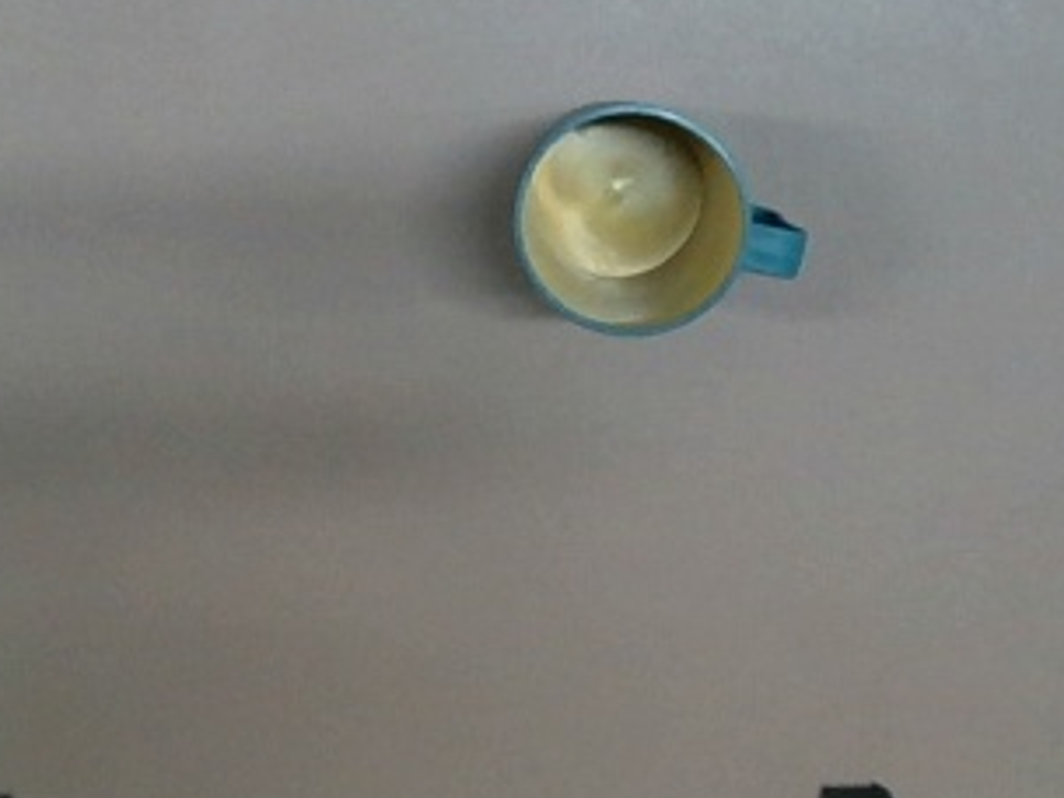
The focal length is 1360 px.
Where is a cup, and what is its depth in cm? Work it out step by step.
Location: (635, 222)
Edges: (522, 263), (738, 172)
Apparent size = sqrt((738 - 522)^2 + (263 - 172)^2) = 234 px
True size ≈ 9.2 cm
Distance = focal length * true size / apparent size = 1360 * 9.2 / 234 = 53.5 cm
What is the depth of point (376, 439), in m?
0.587
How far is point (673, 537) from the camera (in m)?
0.593
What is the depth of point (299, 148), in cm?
56.0
